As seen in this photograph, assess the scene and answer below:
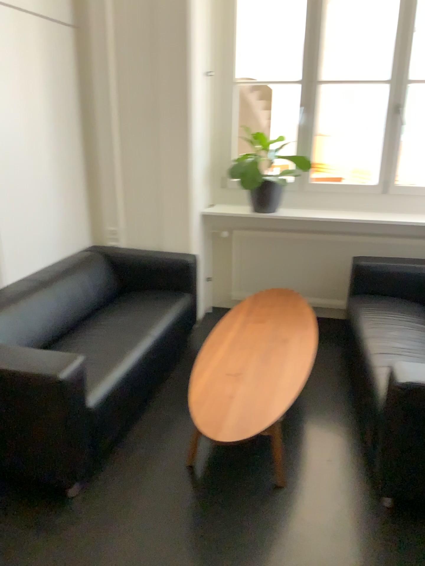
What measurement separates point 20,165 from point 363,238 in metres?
2.41

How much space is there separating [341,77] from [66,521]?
3.23 metres

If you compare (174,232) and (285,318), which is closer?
(285,318)

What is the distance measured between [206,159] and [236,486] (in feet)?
7.62

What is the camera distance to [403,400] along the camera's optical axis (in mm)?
2033

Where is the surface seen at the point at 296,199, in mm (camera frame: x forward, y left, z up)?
(3664, -659, 604)

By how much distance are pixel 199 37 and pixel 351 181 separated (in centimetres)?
151

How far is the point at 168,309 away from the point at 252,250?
112 centimetres

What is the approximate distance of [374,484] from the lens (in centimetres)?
213

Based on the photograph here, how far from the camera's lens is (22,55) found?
8.54 ft

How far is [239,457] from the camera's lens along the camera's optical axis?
2.30 m

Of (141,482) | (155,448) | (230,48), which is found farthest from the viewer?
(230,48)

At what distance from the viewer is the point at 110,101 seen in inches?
132

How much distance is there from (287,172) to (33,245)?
1865 millimetres

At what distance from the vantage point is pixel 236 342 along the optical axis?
2588 mm

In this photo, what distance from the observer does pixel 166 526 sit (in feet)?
6.26

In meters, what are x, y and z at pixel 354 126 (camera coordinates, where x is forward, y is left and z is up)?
(3.49, -1.05, 1.11)

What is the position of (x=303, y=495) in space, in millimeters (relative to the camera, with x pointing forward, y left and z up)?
(2066, -400, -956)

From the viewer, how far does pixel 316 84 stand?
3471 millimetres

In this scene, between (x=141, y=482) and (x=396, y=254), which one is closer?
(x=141, y=482)

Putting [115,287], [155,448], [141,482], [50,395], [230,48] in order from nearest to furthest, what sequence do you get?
[50,395] < [141,482] < [155,448] < [115,287] < [230,48]

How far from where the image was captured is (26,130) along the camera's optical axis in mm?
2689

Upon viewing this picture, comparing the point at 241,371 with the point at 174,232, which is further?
the point at 174,232
